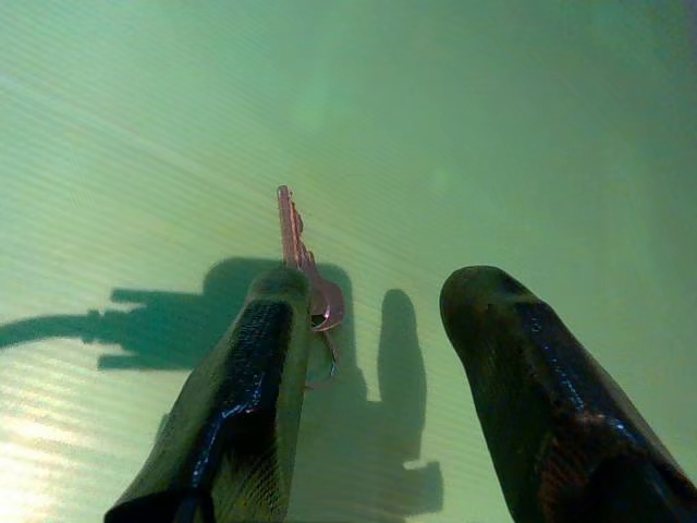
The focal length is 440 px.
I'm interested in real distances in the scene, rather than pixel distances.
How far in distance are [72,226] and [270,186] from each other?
59 mm

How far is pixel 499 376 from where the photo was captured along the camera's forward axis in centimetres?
7.5

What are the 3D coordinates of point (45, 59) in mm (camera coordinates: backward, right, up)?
(-130, -90, 59)

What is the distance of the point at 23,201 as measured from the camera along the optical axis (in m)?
0.115

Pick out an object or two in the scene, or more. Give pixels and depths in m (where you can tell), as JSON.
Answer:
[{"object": "copper key", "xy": [290, 222], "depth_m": 0.148}, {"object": "small ring", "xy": [325, 361]}]

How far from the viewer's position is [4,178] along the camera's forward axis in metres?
0.115

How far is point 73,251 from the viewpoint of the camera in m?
0.116

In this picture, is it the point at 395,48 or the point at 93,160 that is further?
the point at 395,48

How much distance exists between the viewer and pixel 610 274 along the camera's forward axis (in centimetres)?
22.2

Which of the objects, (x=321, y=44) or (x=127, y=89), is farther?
(x=321, y=44)

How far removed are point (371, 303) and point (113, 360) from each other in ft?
0.261

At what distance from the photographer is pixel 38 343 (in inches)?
4.19

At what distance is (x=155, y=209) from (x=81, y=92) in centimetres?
4.2

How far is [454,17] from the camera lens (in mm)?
234

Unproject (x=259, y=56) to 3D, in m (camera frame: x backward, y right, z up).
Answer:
(-0.165, -0.034, 0.076)

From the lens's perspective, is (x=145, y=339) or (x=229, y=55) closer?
(x=145, y=339)

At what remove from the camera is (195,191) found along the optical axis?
13.8 centimetres

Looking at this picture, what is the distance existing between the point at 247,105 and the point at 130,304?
0.262 ft
